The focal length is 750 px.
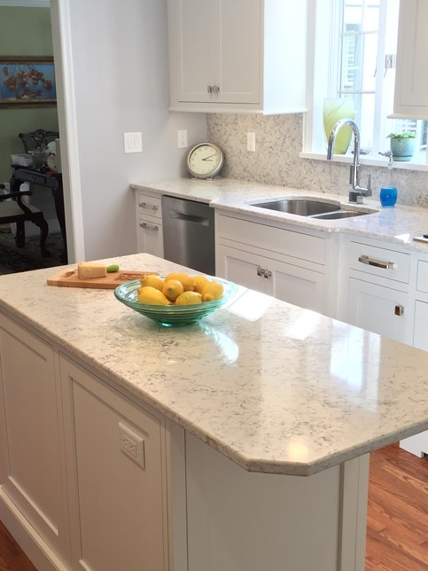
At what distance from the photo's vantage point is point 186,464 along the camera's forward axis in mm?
1626

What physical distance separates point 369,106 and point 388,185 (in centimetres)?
48

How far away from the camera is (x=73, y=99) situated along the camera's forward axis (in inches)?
173

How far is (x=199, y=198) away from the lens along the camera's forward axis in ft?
13.6

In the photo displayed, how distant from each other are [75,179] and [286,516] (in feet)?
10.1

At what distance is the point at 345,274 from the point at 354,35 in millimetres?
1427

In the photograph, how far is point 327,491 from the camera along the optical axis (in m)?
1.91

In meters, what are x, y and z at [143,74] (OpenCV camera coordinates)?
(-0.44, -1.31, 4.66)

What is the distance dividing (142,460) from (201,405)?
0.94 feet

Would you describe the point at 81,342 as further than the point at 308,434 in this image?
Yes

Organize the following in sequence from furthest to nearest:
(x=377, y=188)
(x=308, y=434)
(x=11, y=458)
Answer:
(x=377, y=188) → (x=11, y=458) → (x=308, y=434)

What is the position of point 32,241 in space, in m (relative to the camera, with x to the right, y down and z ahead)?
(-1.85, -0.45, 7.58)

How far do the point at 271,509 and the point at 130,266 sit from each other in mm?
1163

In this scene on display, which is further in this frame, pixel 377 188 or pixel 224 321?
pixel 377 188

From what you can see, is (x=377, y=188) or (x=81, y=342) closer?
(x=81, y=342)

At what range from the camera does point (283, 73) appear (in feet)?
13.4

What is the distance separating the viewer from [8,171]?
348 inches

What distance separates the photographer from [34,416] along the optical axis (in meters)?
2.34

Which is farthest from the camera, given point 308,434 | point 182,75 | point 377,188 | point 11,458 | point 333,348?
point 182,75

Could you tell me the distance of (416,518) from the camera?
2.72m

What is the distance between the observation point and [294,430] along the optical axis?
4.67ft

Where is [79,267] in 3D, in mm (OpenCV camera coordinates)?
(-450, -60, 2486)

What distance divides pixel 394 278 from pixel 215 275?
4.50 ft
